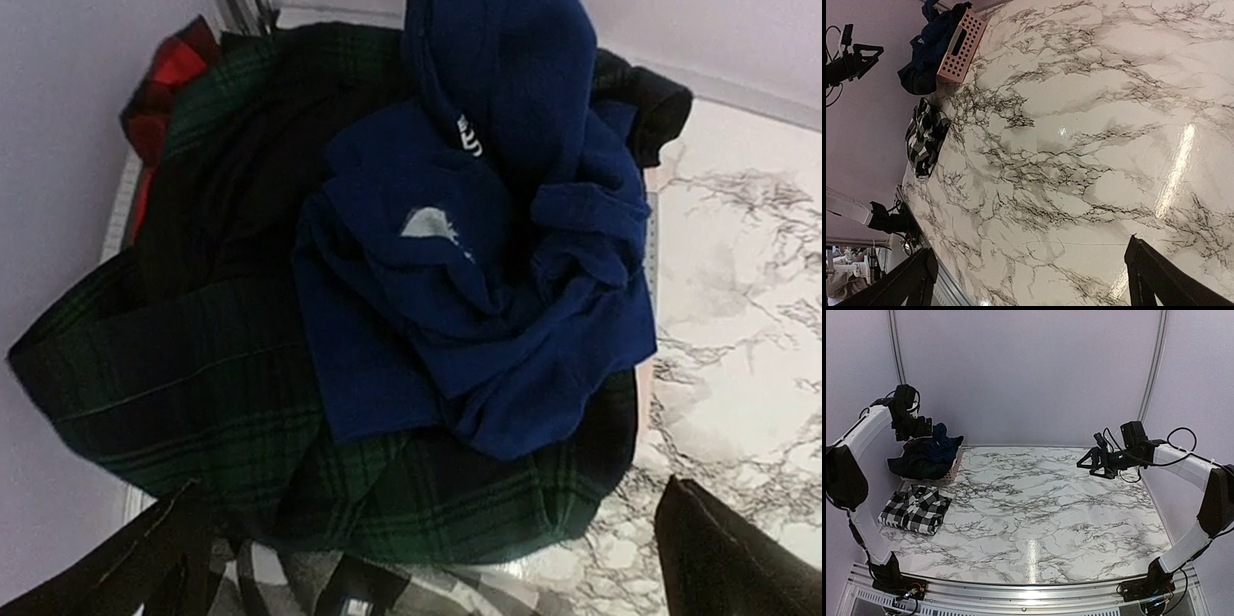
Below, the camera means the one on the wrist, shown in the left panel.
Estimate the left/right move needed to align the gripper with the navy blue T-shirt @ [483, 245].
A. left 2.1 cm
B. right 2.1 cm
B
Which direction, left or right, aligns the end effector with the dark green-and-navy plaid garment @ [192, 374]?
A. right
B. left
B
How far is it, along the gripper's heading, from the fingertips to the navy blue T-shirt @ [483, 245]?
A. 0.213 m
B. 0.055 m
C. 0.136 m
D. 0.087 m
C
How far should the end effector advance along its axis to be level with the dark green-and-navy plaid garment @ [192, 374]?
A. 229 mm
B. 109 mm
B
